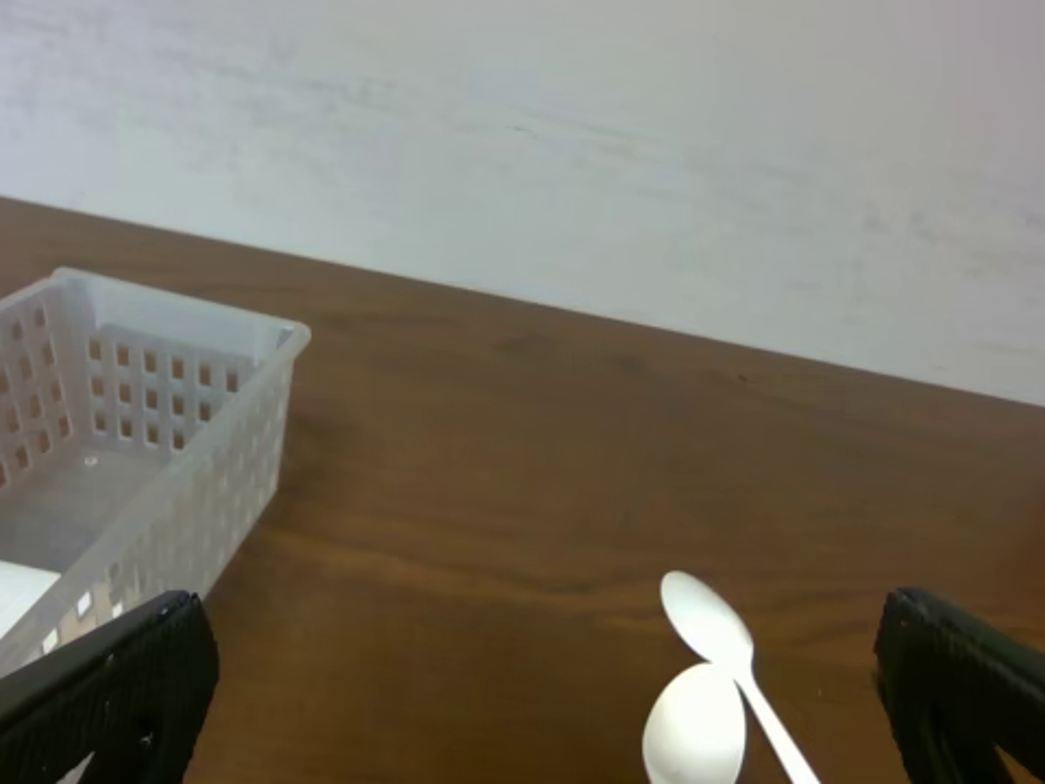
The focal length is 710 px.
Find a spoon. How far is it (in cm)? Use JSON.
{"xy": [695, 730], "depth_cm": 27.7}
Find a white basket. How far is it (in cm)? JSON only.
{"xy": [62, 436], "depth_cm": 34.9}
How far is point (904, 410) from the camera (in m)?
0.595
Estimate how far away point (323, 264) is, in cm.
60.8
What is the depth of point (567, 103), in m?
0.544
